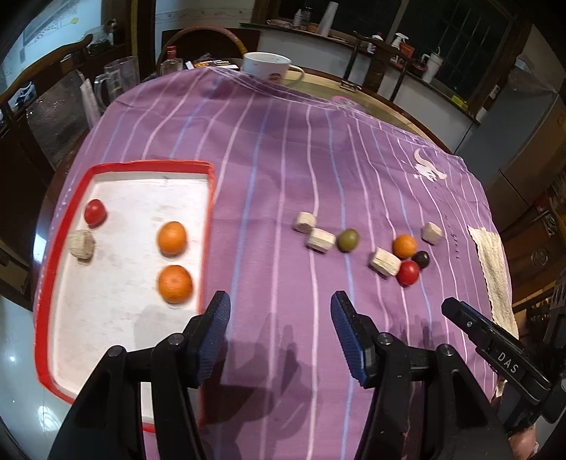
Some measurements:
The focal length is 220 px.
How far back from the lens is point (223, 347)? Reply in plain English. Around 17.8 centimeters.
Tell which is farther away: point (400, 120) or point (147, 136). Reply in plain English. I'd go with point (400, 120).
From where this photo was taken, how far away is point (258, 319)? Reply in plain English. The camera is 20.0 centimeters from point (258, 319).
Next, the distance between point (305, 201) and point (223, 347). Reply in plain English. Somewhere around 19.8 centimeters.
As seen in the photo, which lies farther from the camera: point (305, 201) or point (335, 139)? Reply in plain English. Point (335, 139) is further.
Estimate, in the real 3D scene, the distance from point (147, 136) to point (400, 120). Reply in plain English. The distance is about 79.3 centimeters.
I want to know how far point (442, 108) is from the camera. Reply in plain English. Looks like 115.3 centimeters.
